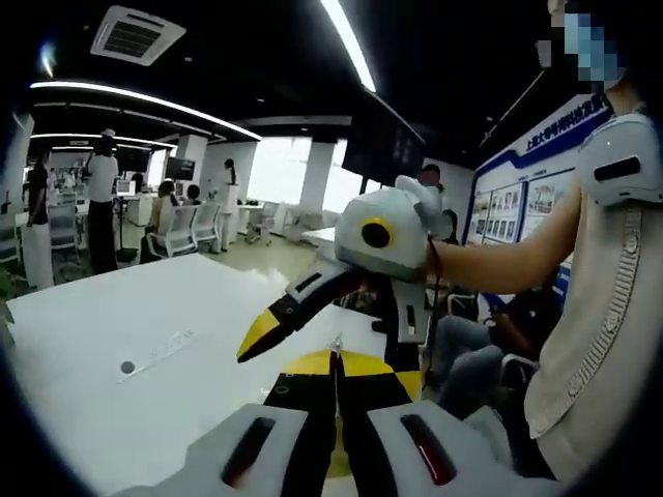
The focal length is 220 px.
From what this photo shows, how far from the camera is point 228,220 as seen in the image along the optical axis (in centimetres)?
348.5

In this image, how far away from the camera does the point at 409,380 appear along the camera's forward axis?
0.126 metres

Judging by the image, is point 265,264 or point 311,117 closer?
point 265,264

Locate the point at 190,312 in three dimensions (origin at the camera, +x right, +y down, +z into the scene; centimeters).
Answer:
(-45.7, 19.9, 55.7)

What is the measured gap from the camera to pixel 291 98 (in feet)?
10.620

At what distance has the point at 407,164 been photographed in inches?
39.59

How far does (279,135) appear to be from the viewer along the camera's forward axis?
5.069 metres

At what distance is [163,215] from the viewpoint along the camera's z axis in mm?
1753

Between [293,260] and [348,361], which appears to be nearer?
[348,361]

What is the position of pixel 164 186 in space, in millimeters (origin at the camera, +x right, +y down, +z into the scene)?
(-1957, -703, 1861)

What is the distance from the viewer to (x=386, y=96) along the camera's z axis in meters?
2.553

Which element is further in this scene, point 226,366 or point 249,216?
point 249,216

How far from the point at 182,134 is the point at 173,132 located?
13.38 inches

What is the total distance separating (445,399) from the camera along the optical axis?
88.2 centimetres

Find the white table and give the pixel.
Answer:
[103, 322]

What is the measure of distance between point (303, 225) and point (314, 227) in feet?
0.881

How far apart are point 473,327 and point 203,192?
6.924m

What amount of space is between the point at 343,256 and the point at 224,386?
39.9cm
